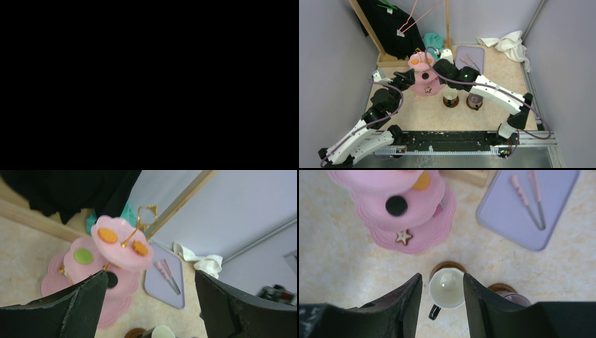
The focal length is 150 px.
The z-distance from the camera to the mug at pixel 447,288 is 0.35 m.
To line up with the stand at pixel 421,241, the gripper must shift left.
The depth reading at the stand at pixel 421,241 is 0.42 m.
